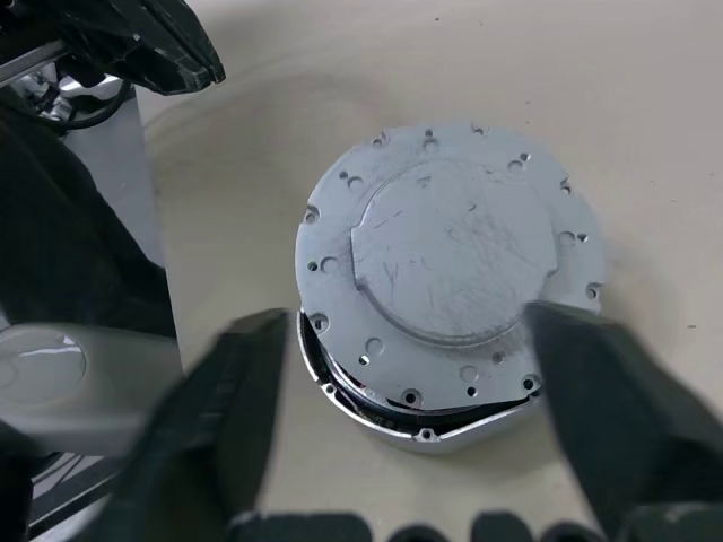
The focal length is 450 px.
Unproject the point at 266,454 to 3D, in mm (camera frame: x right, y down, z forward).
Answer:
(-17, 33, 83)

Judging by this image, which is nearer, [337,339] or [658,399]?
[658,399]

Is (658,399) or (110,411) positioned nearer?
(658,399)

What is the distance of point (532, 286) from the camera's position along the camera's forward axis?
0.115 meters

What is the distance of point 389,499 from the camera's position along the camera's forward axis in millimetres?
143

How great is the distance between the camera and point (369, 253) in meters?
0.116

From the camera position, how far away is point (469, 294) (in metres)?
0.116

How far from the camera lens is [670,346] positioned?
0.143 m

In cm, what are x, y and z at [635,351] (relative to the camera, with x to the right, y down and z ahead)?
(4.6, 1.3, 7.3)

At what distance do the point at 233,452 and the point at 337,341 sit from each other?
57 mm

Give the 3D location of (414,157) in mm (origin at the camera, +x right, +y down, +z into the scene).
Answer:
(17, -35, 134)

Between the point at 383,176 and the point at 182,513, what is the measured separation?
9.7cm

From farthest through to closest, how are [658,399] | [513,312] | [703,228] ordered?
1. [703,228]
2. [513,312]
3. [658,399]

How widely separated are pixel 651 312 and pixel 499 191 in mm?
76

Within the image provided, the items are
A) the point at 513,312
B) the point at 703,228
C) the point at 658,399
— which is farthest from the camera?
the point at 703,228

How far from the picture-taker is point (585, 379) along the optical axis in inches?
3.11

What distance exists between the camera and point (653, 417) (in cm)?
6.4

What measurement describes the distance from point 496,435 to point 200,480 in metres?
0.105

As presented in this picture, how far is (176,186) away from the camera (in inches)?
9.56

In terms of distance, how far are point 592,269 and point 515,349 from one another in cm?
3.3

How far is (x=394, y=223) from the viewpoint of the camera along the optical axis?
117 mm

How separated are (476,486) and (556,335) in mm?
72

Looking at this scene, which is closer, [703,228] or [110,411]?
[703,228]
